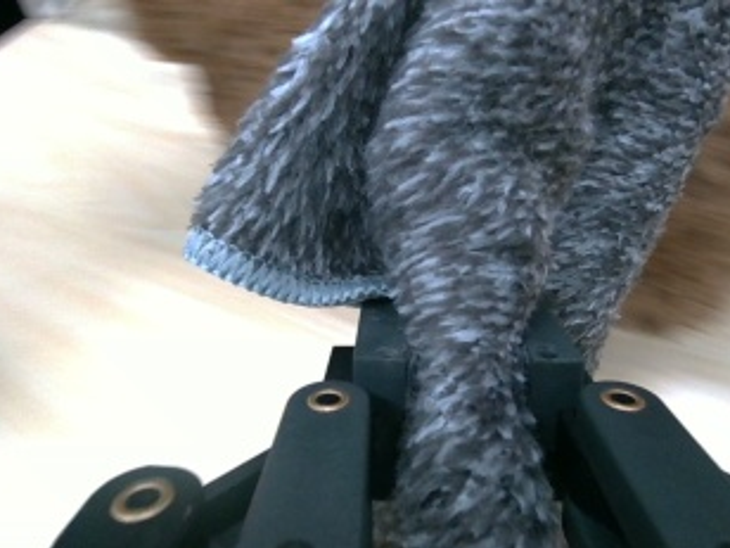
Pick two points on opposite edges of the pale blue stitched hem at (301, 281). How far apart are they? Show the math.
Real span ≈ 3.4 cm
Edge pixels: (186, 250), (364, 298)
Span in pixels = √((364 - 186)² + (298 - 250)²) = 184 px
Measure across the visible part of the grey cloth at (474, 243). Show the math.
Real span ≈ 8.0 cm
Edge pixels: (226, 156), (622, 296)
Span in pixels = √((622 - 226)² + (296 - 156)²) = 420 px
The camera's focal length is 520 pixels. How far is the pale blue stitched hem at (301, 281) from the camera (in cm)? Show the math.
Depth = focal length × real span / span in pixels = 520 × 3.4 / 184 = 9.6 cm
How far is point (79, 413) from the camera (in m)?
0.210
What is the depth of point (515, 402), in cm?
7.5
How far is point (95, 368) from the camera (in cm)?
22.1
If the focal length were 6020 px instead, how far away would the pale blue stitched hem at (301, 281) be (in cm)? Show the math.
Depth = focal length × real span / span in pixels = 6020 × 3.4 / 184 = 111.2 cm
